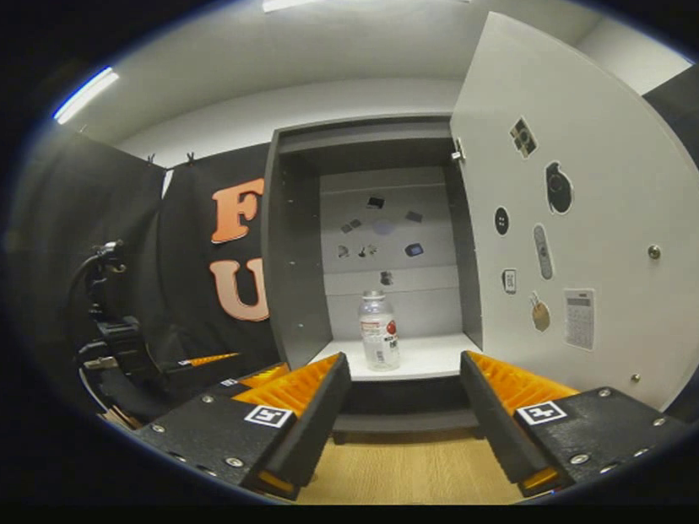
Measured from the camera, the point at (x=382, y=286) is seventy-one centimetres away.
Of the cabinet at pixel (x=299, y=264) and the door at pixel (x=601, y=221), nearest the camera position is the door.
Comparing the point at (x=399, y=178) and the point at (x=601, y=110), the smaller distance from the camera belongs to the point at (x=601, y=110).
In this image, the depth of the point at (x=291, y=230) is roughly fifty-five centimetres.
